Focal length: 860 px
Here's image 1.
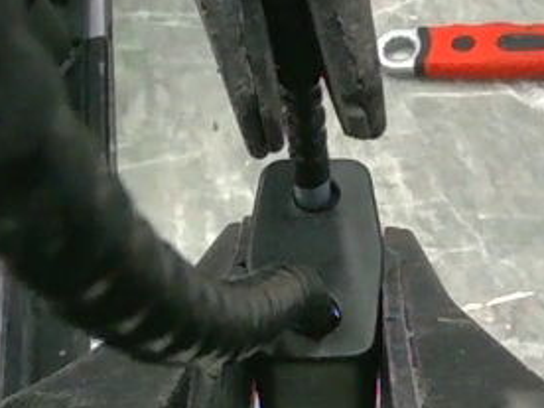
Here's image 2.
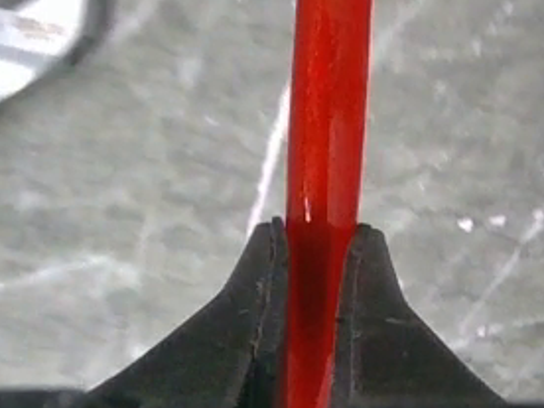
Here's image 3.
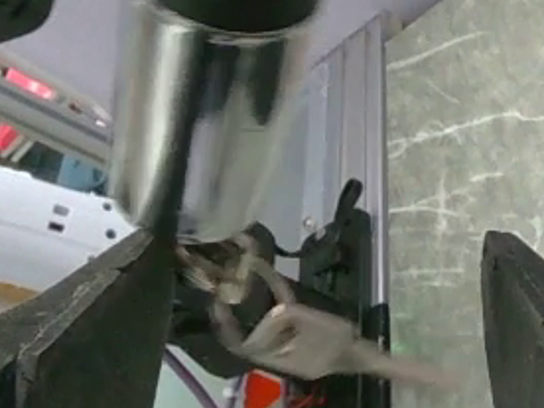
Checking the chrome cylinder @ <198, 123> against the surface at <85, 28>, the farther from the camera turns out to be the surface at <85, 28>.
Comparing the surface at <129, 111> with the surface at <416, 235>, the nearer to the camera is the surface at <129, 111>.
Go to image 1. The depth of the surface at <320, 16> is 4 inches.
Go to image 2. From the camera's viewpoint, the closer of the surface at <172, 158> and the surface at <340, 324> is the surface at <340, 324>.
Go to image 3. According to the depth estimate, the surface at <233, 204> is 5 inches from the camera.
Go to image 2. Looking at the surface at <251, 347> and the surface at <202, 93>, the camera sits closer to the surface at <251, 347>.
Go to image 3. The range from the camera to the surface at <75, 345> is 4 inches.
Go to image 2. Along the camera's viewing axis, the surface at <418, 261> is 11 inches out.
